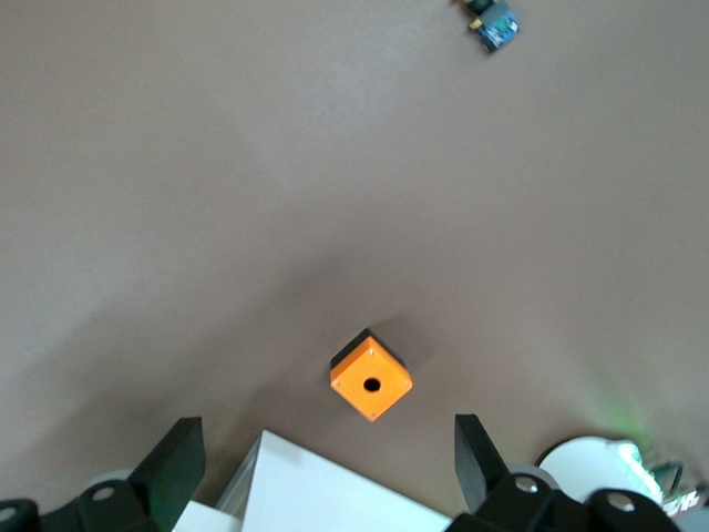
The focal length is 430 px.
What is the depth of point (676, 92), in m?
0.52
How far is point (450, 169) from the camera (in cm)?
53.1
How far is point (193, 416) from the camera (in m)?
0.60
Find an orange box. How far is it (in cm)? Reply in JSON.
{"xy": [368, 376], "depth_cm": 52.9}
